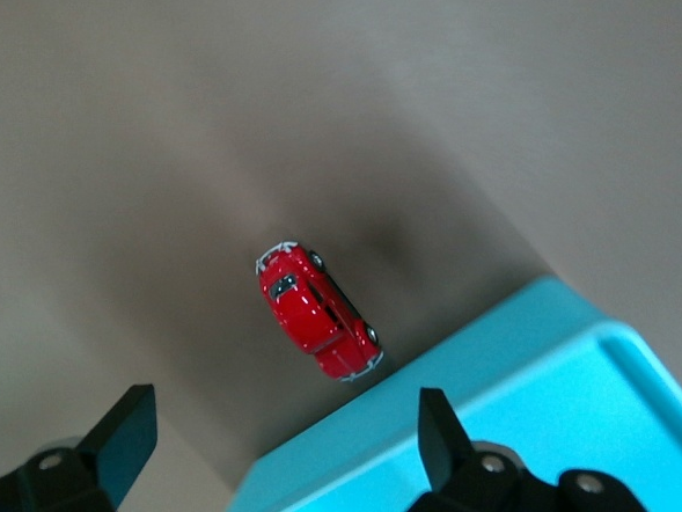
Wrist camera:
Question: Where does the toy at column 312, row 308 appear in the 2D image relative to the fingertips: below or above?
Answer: above

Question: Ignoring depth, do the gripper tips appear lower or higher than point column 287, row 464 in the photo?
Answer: higher

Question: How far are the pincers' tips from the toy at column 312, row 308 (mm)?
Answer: 138

